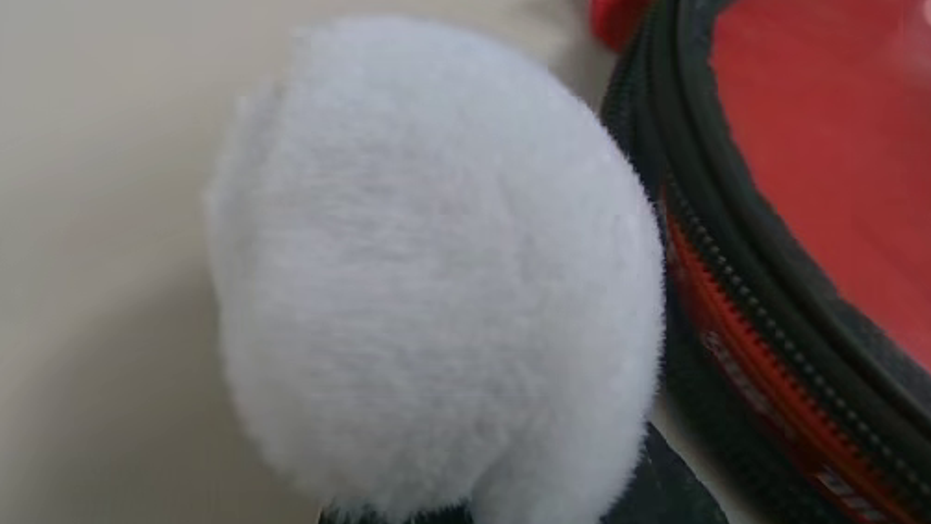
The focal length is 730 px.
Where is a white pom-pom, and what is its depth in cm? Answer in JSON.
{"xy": [441, 278], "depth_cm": 5.7}
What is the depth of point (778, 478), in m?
0.100
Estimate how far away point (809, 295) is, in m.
0.089
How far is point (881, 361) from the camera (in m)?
0.086
